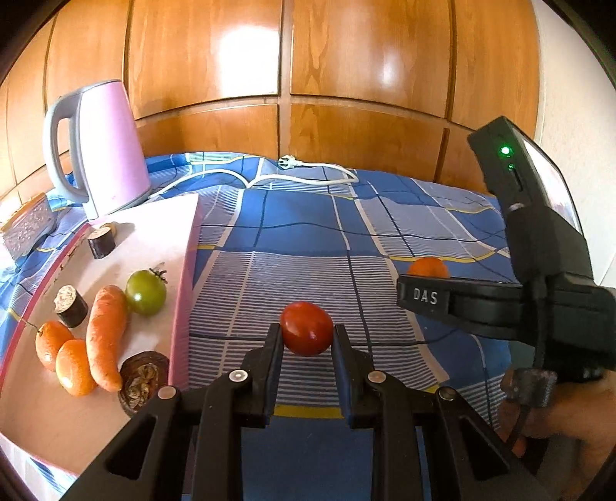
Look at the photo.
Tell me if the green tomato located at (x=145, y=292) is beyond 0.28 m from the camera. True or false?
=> False
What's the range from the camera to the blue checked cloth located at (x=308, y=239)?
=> 0.253 m
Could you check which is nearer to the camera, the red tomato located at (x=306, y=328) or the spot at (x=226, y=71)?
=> The red tomato located at (x=306, y=328)
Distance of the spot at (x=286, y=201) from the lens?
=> 0.313 m
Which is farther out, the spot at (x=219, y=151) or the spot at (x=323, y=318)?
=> The spot at (x=219, y=151)
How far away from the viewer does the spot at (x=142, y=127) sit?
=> 0.385 m
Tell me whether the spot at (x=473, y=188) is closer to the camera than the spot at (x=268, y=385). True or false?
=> False
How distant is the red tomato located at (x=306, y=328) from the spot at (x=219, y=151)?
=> 0.487 m
